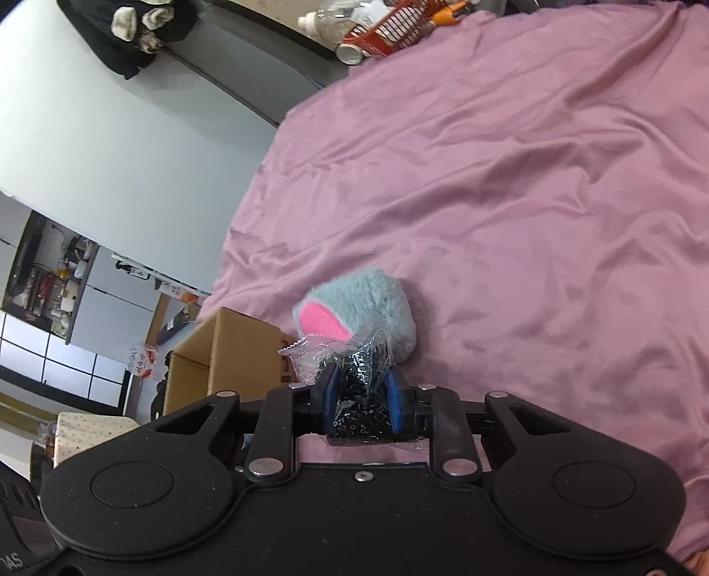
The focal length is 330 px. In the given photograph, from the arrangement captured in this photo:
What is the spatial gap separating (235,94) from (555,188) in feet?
5.50

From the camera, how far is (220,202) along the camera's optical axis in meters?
1.44

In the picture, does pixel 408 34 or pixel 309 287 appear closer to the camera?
pixel 309 287

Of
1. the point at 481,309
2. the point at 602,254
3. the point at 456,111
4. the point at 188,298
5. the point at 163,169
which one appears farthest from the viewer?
the point at 188,298

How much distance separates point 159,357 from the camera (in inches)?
81.07

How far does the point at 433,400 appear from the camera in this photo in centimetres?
9.1

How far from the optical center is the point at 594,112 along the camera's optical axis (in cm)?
18.3

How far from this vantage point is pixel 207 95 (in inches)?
50.01

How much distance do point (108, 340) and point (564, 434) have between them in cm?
281.8

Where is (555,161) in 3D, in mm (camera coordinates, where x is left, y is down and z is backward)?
(-139, -95, -197)

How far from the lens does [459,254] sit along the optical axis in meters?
0.24

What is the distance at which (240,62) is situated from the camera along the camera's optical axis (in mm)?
1117

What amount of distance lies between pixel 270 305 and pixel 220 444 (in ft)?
1.12

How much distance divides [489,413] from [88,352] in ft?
10.79

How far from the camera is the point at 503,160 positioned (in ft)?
0.71

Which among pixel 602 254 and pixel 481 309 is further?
pixel 481 309

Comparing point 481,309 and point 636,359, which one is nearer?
point 636,359

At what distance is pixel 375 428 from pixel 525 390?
110 millimetres

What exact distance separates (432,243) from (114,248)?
59.65 inches

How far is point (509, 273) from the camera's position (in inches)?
8.18

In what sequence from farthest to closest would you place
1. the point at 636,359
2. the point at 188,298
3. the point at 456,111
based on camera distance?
the point at 188,298 > the point at 456,111 > the point at 636,359

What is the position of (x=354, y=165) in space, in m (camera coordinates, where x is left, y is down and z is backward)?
(0.011, -0.159, -0.391)

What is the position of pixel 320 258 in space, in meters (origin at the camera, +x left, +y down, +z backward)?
(0.046, -0.036, -0.350)
